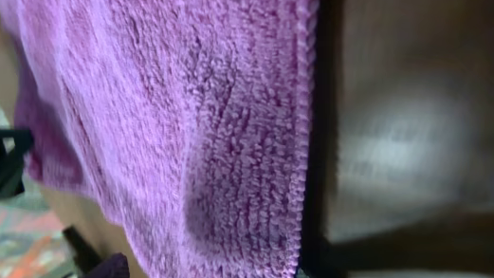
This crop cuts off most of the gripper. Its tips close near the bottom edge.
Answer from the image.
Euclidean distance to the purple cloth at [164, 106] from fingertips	6.1 centimetres
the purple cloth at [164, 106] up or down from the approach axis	up
